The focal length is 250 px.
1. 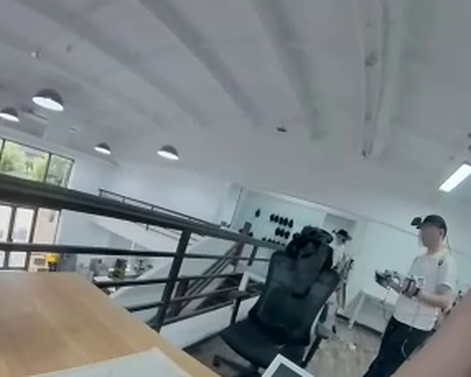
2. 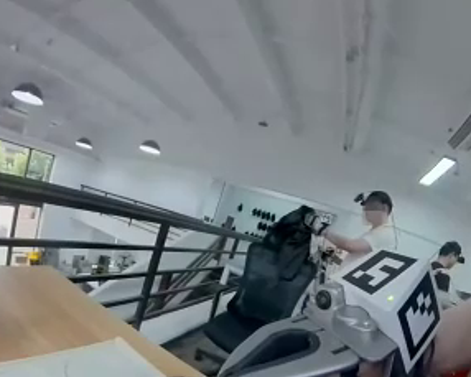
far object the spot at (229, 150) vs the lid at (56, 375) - the spot at (229, 150)
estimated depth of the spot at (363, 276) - 0.7 ft
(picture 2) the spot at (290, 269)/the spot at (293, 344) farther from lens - the spot at (290, 269)
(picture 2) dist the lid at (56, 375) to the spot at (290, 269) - 5.5 ft
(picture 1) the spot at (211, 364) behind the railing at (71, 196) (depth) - 2.5 ft
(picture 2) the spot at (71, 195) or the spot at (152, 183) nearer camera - the spot at (71, 195)
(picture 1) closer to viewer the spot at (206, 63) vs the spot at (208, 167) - the spot at (206, 63)
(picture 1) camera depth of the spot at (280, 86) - 14.2 ft
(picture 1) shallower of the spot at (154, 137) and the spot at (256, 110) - the spot at (256, 110)
